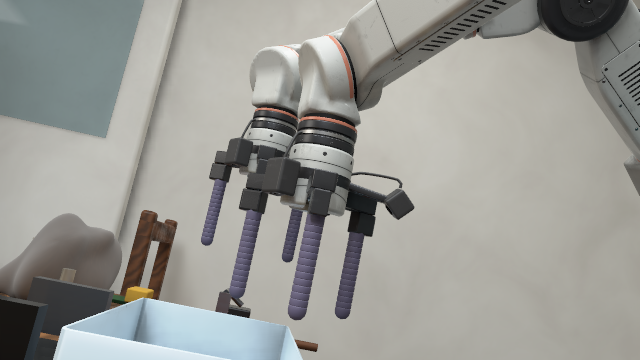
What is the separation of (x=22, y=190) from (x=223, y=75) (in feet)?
2.73

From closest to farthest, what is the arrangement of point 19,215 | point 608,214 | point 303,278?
point 303,278 → point 19,215 → point 608,214

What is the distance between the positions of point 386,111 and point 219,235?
32.44 inches

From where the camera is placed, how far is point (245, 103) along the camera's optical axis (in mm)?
2051

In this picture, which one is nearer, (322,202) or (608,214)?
(322,202)

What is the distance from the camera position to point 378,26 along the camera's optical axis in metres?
0.48

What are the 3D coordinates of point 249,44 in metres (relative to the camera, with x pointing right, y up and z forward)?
(-0.282, 0.542, 2.087)

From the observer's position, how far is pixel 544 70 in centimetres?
222.5

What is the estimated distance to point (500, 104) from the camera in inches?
85.77

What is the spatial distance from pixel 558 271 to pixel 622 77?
1.62m

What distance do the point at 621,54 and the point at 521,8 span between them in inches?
5.58

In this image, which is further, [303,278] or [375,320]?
[375,320]

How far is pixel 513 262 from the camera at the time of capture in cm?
208.7

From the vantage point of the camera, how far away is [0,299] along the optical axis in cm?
43.1

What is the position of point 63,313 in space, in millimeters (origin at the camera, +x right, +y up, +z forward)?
(-302, -157, 616)

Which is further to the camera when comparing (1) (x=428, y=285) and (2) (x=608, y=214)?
(2) (x=608, y=214)

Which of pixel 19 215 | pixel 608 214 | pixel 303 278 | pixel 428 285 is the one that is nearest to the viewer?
pixel 303 278

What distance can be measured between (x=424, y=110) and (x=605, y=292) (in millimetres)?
1039

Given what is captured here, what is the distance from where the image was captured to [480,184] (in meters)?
2.12

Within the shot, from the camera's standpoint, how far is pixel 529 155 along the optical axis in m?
2.16

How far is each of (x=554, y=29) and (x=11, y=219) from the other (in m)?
1.82

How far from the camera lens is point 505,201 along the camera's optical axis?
2120mm

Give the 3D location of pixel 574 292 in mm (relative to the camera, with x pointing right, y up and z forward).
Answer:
(1024, -452, 2099)
